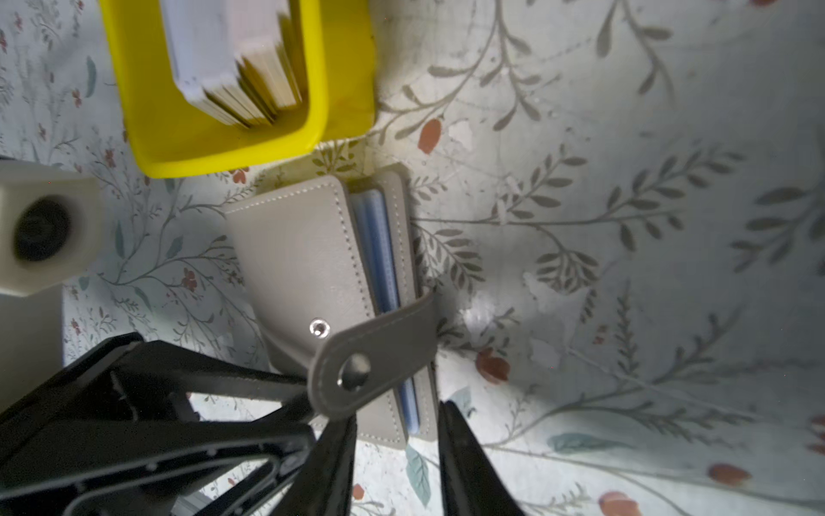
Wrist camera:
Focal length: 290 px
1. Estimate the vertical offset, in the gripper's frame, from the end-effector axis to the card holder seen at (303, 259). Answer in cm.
Up: 3.5 cm
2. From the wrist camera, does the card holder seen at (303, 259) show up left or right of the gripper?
Left
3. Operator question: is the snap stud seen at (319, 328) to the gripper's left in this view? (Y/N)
Y
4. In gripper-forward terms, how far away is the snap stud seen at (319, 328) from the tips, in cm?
3.1 cm
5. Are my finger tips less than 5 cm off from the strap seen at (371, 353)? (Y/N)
Y
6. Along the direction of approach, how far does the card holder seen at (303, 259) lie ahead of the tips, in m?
0.037 m
